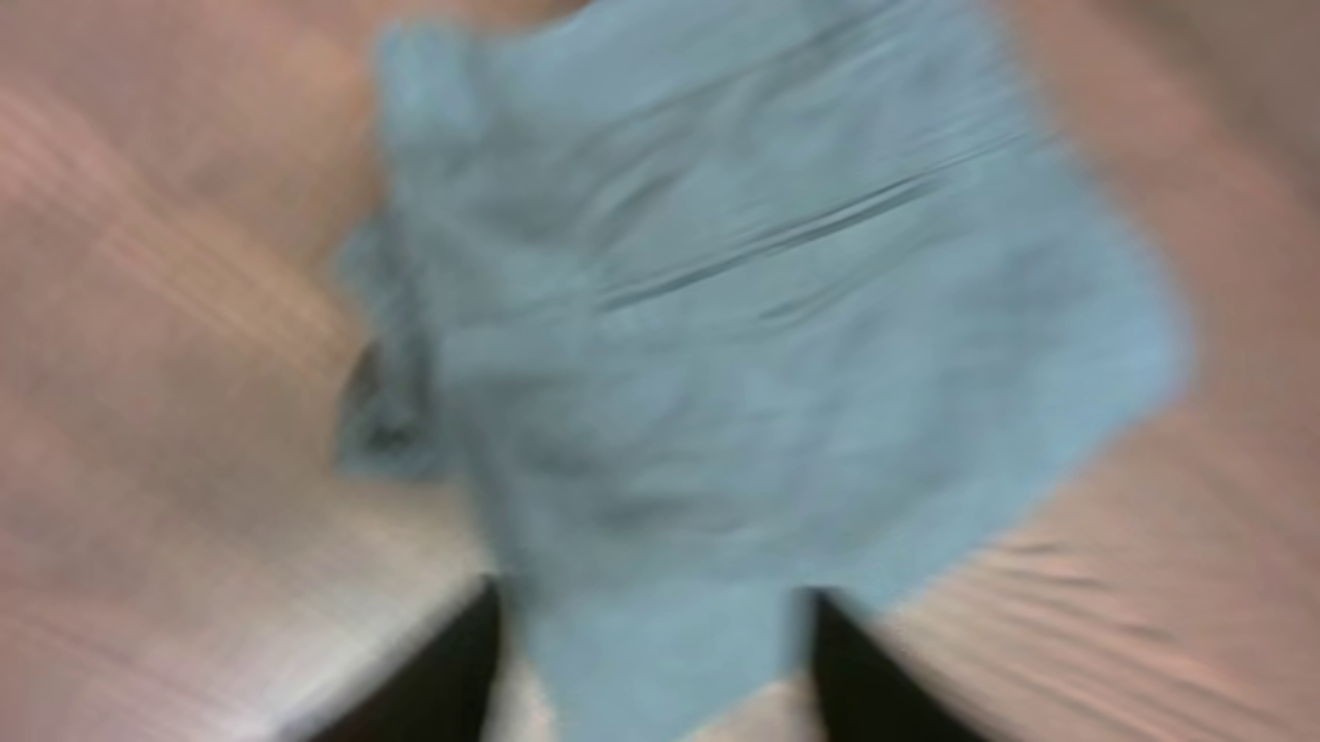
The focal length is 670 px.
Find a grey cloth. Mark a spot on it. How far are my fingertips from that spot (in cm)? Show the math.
Where the fingertips would meet: pixel (656, 609), depth ≈ 9.5 cm
Grey cloth: pixel (749, 271), depth ≈ 30.6 cm
Ahead = object depth − fingertip depth = 30.6 − 9.5 = 21.1 cm
Right of the fingertips ≈ 4.0 cm
Down from the fingertips ≈ -8.0 cm
Straight-line distance = √(ahead² + right² + down²) = √(21.1² + 4.0² + (-8.0)²) = 22.9 cm
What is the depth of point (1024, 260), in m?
0.34
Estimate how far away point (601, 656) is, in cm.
31.6
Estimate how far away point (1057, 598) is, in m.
0.34
